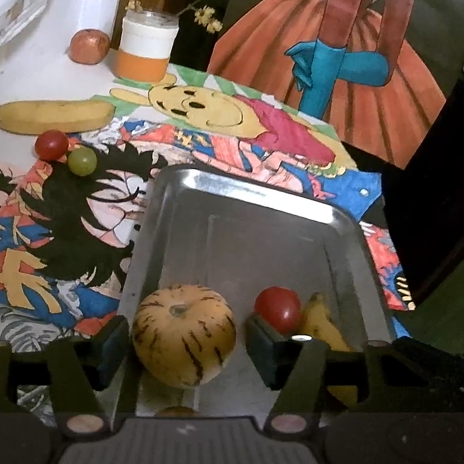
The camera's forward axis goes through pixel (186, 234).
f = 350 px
Q: What is the position of the striped melon in inches, measured from the camera along the axes x right, y down, z forward?
A: (0.0, 1.7, 6.1)
